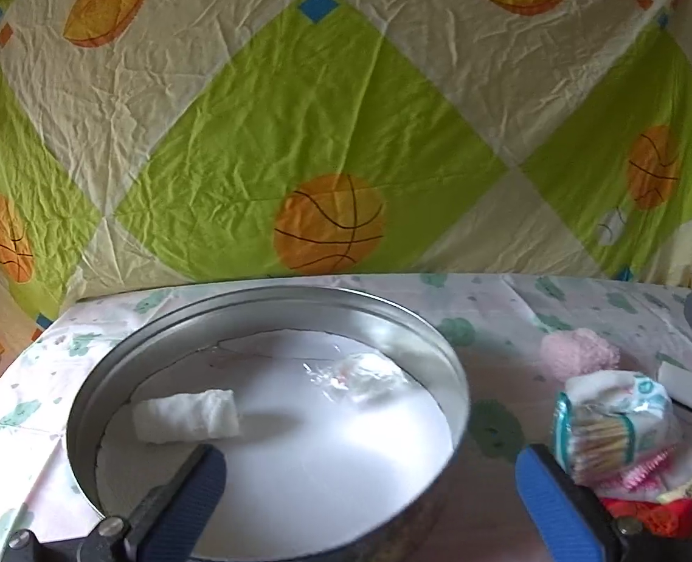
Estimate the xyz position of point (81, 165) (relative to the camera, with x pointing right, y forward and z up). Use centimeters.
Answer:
(-37.2, 41.2, 18.1)

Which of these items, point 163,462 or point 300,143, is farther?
point 300,143

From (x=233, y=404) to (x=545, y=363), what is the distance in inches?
11.53

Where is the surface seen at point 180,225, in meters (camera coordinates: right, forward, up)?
(-0.223, 0.468, 0.082)

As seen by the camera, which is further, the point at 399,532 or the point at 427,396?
the point at 427,396

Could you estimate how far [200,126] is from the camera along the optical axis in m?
0.414

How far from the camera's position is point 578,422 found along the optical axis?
182 millimetres

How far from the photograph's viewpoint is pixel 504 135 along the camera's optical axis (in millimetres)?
439

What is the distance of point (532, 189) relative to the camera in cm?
48.7

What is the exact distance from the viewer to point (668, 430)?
0.163m

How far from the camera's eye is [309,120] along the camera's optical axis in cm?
42.2

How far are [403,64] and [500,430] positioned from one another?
0.413m

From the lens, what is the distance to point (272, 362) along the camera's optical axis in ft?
1.094

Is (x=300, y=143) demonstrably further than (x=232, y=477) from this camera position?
Yes

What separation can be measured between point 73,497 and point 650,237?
855 millimetres

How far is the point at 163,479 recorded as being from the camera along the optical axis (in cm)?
20.4

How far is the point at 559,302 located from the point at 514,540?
379 mm

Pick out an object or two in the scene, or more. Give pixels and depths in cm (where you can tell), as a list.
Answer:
- rolled white cloth [186, 418]: 23.0 cm
- pink fluffy puff [578, 352]: 28.3 cm
- white sponge block [681, 388]: 22.9 cm
- red wrapper [648, 516]
- crumpled clear plastic packet [359, 376]
- round metal tin [444, 361]: 24.5 cm
